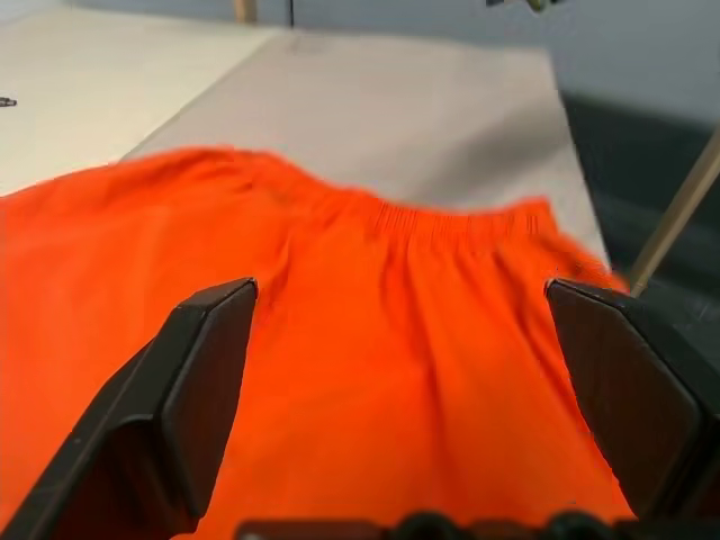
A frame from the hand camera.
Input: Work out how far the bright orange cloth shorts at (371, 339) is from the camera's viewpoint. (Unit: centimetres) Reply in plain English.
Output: The estimated depth of the bright orange cloth shorts at (371, 339) from the camera is 21.4 centimetres.
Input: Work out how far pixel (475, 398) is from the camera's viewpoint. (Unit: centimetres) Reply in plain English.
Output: The estimated depth of pixel (475, 398) from the camera is 19.2 centimetres.
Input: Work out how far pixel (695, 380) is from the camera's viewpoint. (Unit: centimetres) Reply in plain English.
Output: The estimated depth of pixel (695, 380) from the camera is 6.3 centimetres.
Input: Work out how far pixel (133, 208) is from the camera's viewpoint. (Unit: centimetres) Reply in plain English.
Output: The estimated depth of pixel (133, 208) from the camera is 27.4 centimetres.
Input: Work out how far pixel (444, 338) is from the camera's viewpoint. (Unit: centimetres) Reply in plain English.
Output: The estimated depth of pixel (444, 338) from the camera is 21.5 centimetres.
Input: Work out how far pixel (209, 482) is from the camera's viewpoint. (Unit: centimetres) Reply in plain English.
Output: The estimated depth of pixel (209, 482) from the camera is 7.4 centimetres.
